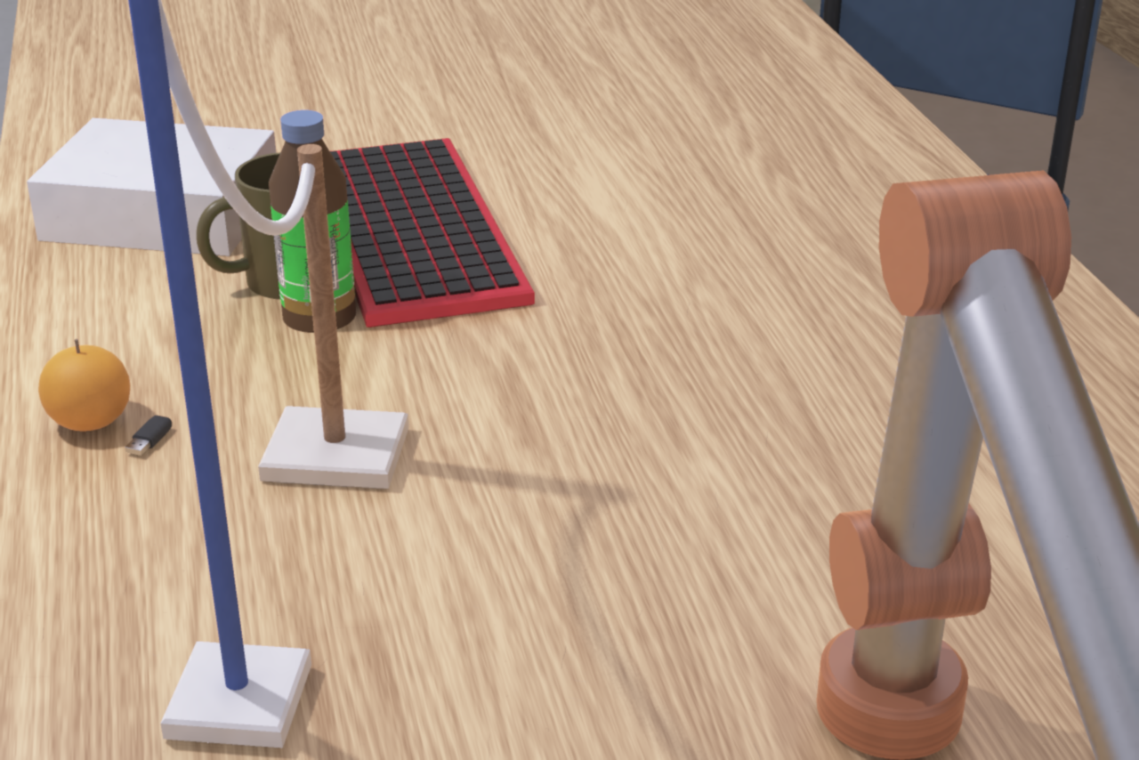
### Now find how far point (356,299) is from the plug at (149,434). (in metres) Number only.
0.23

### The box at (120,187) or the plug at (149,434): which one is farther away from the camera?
box

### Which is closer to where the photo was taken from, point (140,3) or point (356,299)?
point (140,3)

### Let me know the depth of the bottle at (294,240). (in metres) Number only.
1.22

